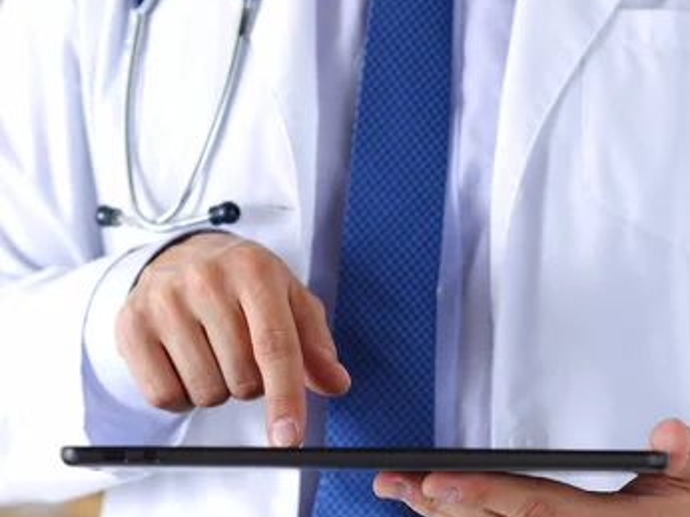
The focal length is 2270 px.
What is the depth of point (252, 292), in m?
0.991
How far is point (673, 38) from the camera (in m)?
1.126
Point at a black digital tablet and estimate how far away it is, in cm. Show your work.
Position in the image: (379, 458)
Edge pixels: (62, 458), (667, 464)
Span in pixels = √((667 − 62)² + (464 − 458)²) = 605 px
Real span ≈ 23.3 cm
Depth = focal length × real span ÷ span in pixels = 2270 × 23.3 ÷ 605 = 87.4 cm
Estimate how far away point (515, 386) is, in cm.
108.5
